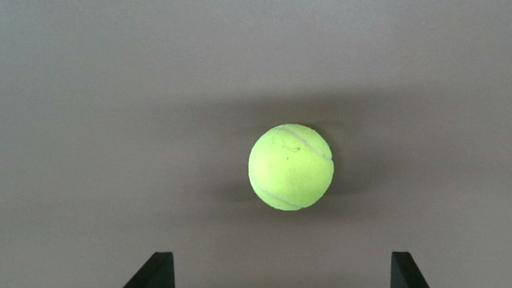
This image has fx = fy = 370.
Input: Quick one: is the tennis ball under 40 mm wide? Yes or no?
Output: No.
